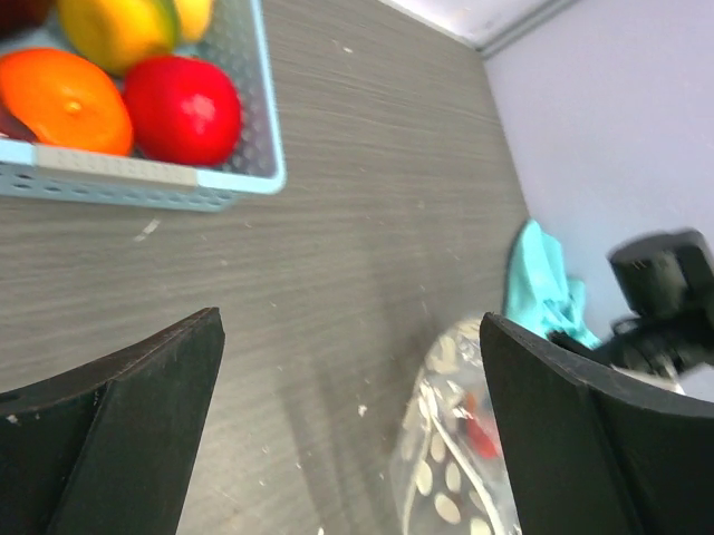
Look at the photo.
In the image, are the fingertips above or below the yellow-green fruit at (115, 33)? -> below
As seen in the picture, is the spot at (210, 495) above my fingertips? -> no
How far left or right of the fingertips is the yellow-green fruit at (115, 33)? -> left 6 inches
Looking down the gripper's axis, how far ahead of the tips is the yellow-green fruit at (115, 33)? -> 8 inches
